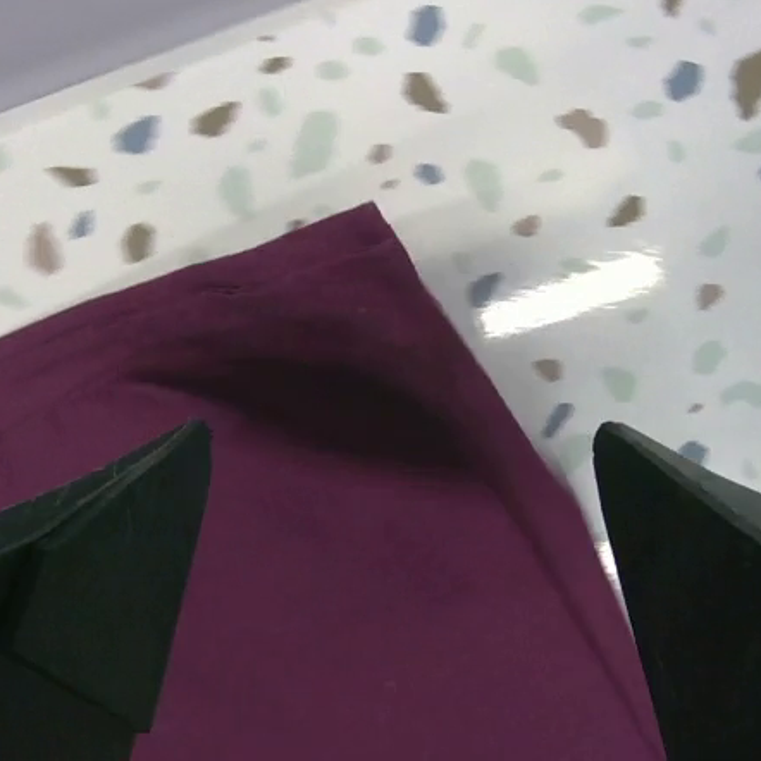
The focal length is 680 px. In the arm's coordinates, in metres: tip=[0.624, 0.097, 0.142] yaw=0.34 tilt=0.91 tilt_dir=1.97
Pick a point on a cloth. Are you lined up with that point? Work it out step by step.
Cloth: pixel (400, 596)
Spot straight below the gripper: (426, 414)
Error right in the image: about -0.010 m
Error up in the image: about -0.072 m
Image right, in the arm's axes = (cos(yaw), sin(yaw)) = (cos(0.34), sin(0.34)) = (0.943, 0.333)
Image up, in the arm's axes = (-sin(yaw), cos(yaw)) = (-0.333, 0.943)
Move = error right * image right + error up * image up = -0.010 * (0.943, 0.333) + (-0.072) * (-0.333, 0.943) = (0.015, -0.071) m
Target = tip + move = (0.624, 0.097) + (0.015, -0.071) = (0.639, 0.026) m
Distance to move = sqrt(0.015^2 + (-0.071)^2) = 0.073 m
Lined up (within 0.02 m)? 0.073 >= 0.02, so no
